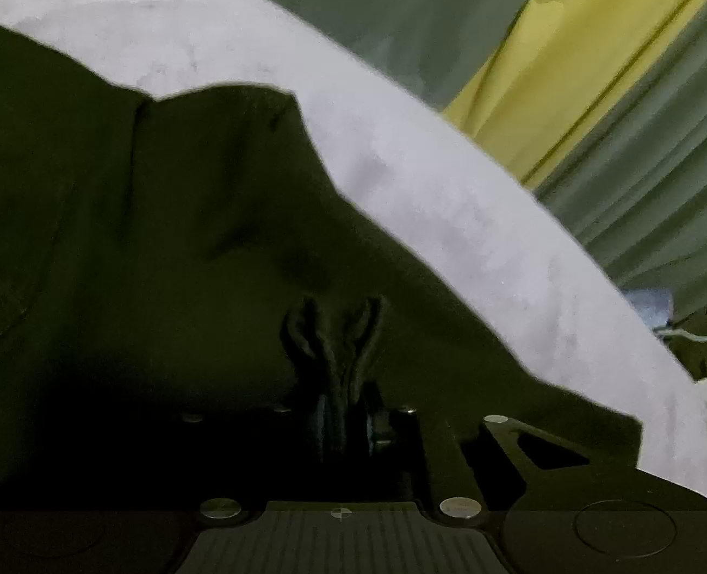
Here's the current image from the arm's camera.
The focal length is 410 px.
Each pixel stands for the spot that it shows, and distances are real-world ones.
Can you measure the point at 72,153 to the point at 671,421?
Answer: 66.0 cm.
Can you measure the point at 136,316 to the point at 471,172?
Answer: 34.1 cm.
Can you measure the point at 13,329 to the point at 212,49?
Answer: 26.9 cm.
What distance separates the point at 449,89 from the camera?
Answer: 93.4 cm.
